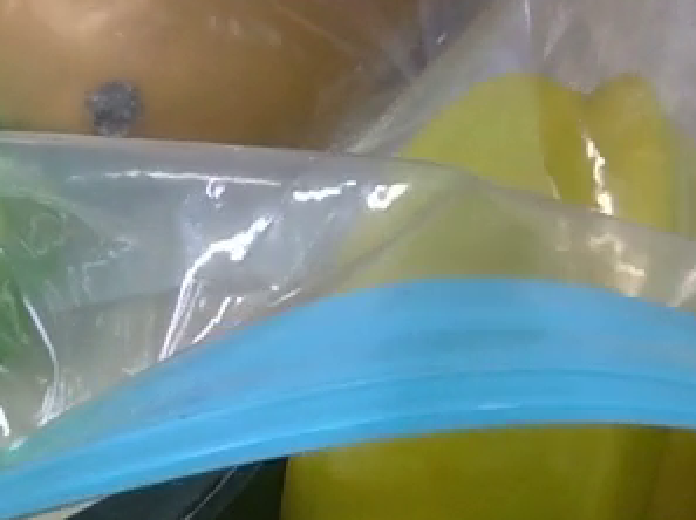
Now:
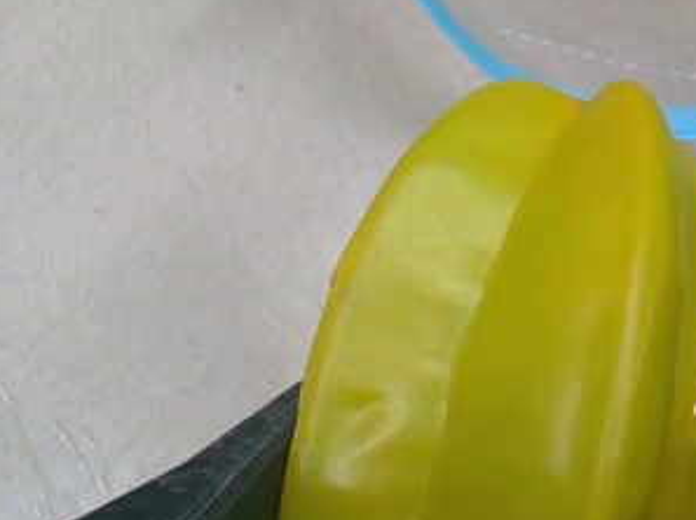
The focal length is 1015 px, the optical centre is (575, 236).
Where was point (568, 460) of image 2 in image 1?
moved
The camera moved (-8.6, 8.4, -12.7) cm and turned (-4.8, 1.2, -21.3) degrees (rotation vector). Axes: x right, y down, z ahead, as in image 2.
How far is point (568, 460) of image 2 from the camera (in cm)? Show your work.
Match in image 1: it moved, so can't triangulate
Depth ≈ 10.6 cm
